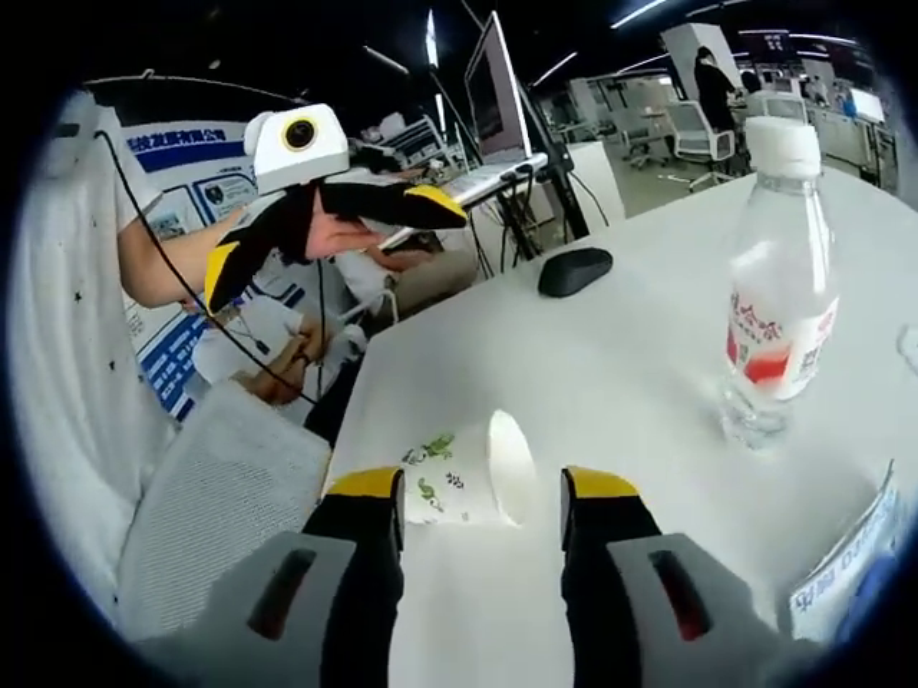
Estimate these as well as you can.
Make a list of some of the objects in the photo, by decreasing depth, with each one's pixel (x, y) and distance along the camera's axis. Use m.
computer monitor: [499, 123], 0.408 m
black computer mouse: [565, 274], 0.335 m
white paper cup: [482, 472], 0.141 m

